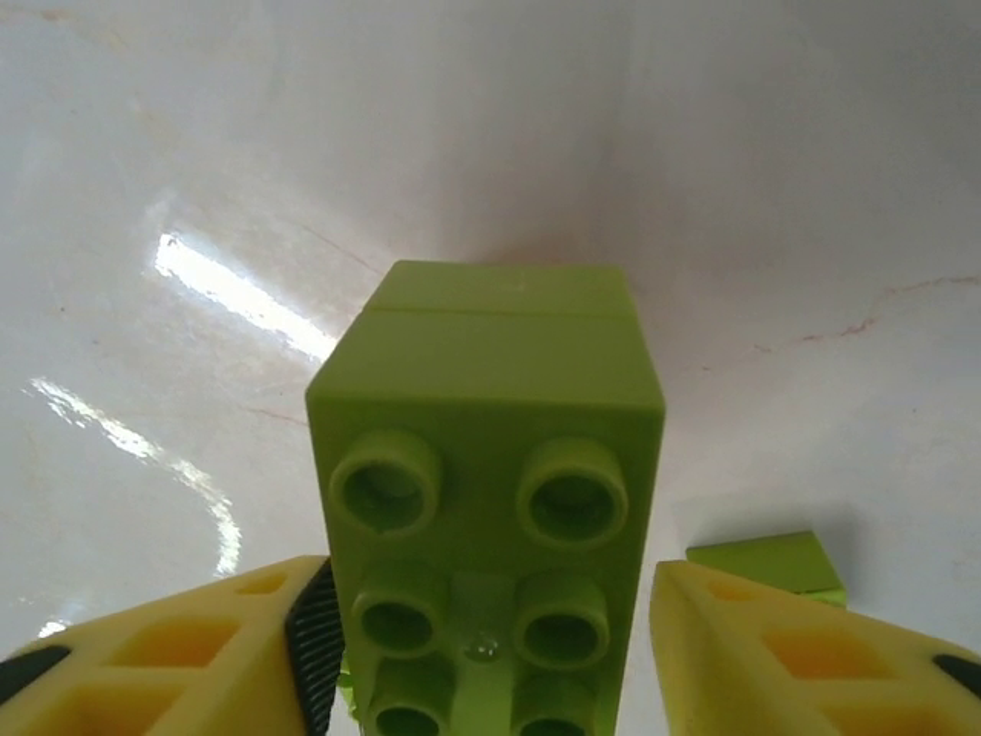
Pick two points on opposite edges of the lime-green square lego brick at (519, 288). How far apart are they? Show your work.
Real size: about 3.6 cm
Edge pixels: (381, 284), (628, 292)
Size in pixels = sqrt((628 - 381)^2 + (292 - 284)^2) = 247 px
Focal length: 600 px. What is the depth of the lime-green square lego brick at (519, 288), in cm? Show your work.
Depth = focal length * real size / size in pixels = 600 * 3.6 / 247 = 8.7 cm
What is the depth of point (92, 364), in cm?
14.3
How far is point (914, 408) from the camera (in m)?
0.131
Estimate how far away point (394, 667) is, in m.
0.075
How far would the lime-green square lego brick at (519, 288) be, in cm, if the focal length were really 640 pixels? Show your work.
Depth = focal length * real size / size in pixels = 640 * 3.6 / 247 = 9.3 cm
